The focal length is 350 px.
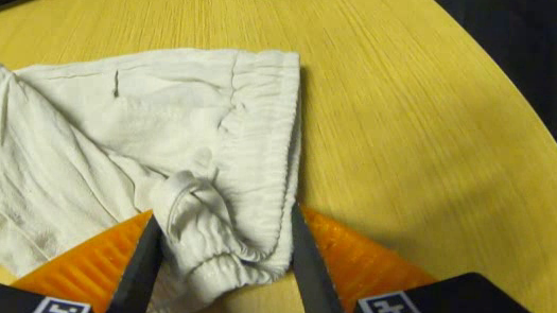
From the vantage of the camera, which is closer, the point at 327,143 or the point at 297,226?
the point at 297,226

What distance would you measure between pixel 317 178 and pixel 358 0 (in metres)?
0.193

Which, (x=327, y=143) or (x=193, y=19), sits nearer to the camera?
(x=327, y=143)

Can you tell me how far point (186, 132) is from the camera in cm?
17.7

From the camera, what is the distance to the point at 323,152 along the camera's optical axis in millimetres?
185

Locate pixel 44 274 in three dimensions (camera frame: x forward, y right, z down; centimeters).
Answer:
(8.6, -7.1, 4.9)

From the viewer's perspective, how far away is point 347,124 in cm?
19.4

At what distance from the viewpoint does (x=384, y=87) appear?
0.208 meters

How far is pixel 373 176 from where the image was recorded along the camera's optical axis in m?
0.175

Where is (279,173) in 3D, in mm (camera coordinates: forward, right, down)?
(157, 1, 9)

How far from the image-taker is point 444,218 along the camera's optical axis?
15.9cm

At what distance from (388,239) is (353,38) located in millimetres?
164

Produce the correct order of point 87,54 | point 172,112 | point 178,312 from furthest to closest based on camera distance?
1. point 87,54
2. point 172,112
3. point 178,312

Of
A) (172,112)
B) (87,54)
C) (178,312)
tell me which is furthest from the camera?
(87,54)

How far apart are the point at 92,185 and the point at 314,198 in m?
0.110

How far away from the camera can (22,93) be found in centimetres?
16.7

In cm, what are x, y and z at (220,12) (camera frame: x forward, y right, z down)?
(26.5, -4.9, -14.0)

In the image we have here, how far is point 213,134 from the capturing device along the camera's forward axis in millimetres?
172

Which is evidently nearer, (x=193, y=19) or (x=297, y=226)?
(x=297, y=226)

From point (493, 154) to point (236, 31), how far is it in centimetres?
21.3

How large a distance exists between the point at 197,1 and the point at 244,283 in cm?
27.3

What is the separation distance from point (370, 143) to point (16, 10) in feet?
1.476

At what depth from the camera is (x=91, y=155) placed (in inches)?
6.23
